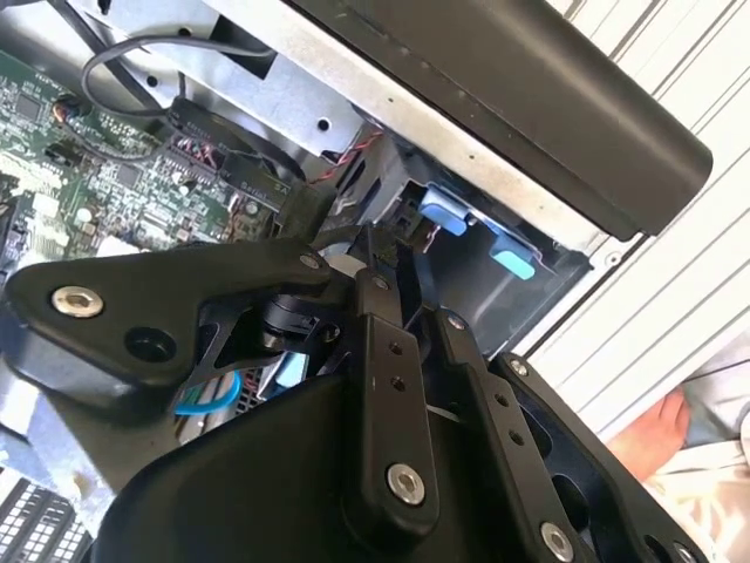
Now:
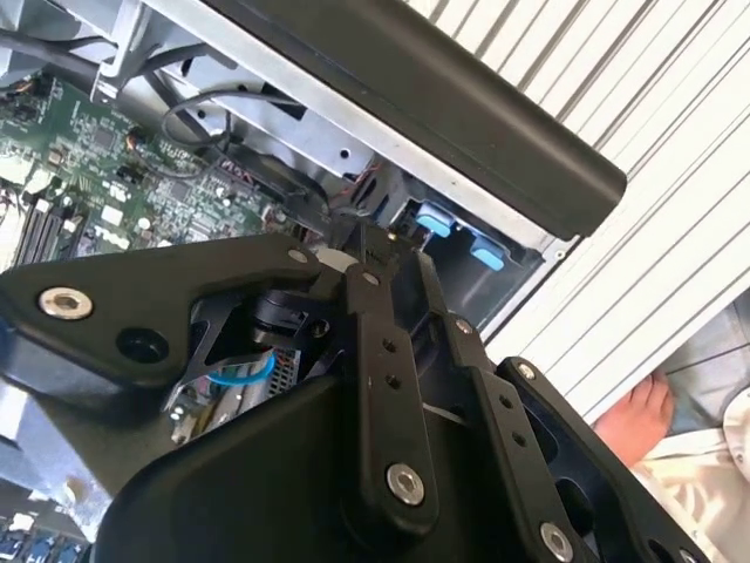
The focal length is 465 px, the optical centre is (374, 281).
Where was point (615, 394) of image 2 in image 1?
[633, 412]
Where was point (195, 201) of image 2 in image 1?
[146, 188]
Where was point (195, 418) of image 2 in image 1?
hidden
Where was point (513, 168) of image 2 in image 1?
[560, 136]
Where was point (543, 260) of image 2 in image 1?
[590, 267]
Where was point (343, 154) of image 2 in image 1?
[322, 125]
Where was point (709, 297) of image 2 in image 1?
[746, 303]
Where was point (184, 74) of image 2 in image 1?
[104, 11]
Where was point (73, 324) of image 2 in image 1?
on the gripper
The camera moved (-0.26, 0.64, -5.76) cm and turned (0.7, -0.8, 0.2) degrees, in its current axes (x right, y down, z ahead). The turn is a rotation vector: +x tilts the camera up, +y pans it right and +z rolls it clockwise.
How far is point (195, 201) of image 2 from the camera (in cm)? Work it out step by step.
Same point in image 1: (146, 188)
Lens distortion: small
Corrected for the turn = (146, 188) rotated by (-0.7, 0.8, -0.2) degrees = (154, 195)
Disparity in x = 154 - 195 = -41 px
Pixels from centre = 154 - 374 = -220 px
Depth = (focal length * move right - pixels from centre * move ahead) / disparity = (465 * (-0.26) - (-220) * (-5.76)) / (-41) = (-120.9 - 1267.2) / (-41) = -1388.1 / (-41) = 33.9 cm
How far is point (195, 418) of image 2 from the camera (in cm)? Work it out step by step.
Same point in image 1: hidden, so can't triangulate
Depth ≈ 43.6 cm
